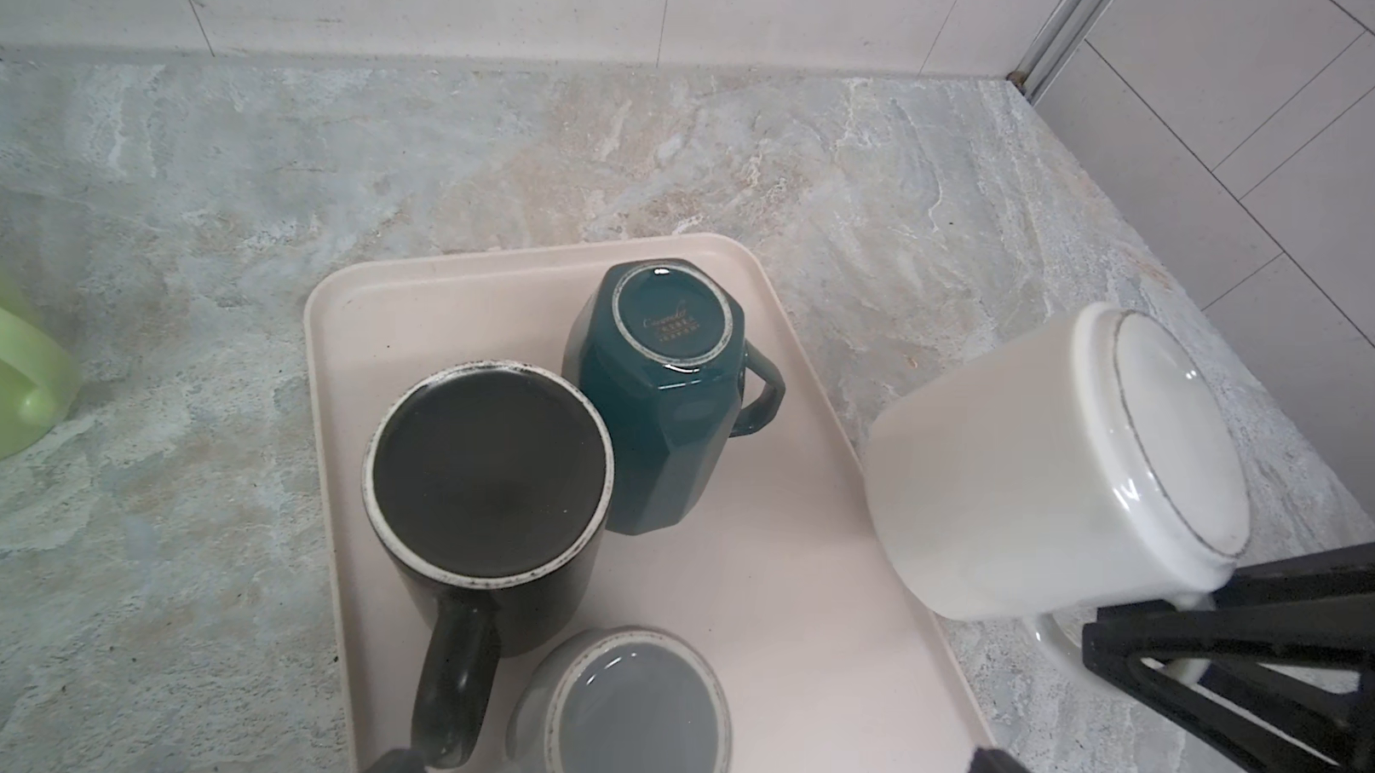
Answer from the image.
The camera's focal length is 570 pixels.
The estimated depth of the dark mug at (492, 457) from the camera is 0.188 m.
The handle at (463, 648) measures 0.021 m across.
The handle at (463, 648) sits 0.172 m from the camera.
